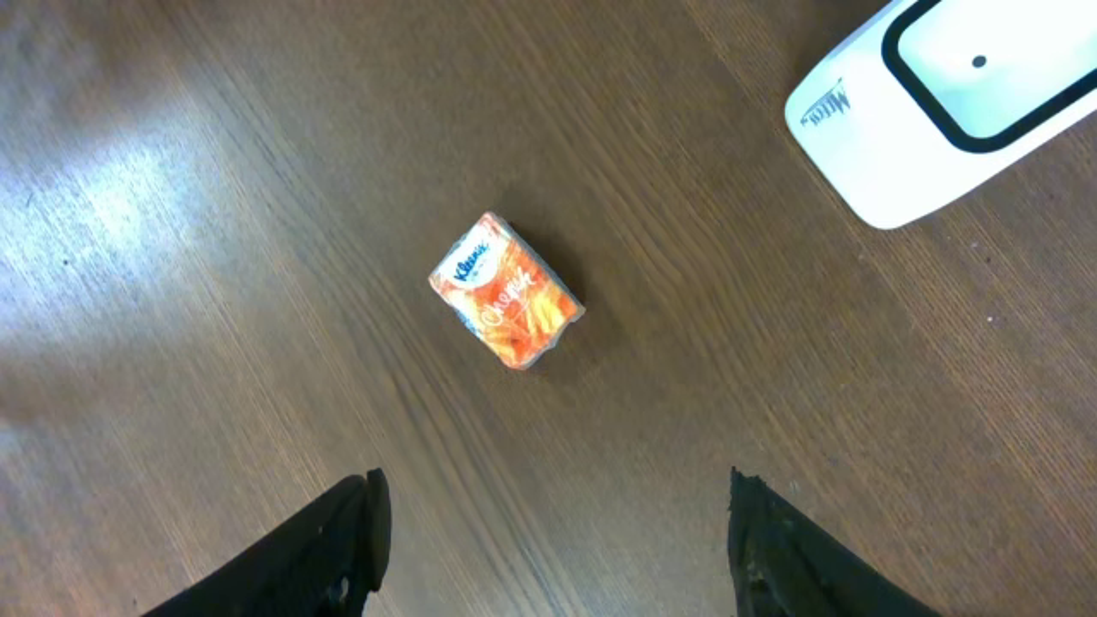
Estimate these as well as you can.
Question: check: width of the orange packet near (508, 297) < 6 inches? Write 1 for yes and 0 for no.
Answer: 1

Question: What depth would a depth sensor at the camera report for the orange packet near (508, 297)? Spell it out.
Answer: twelve inches

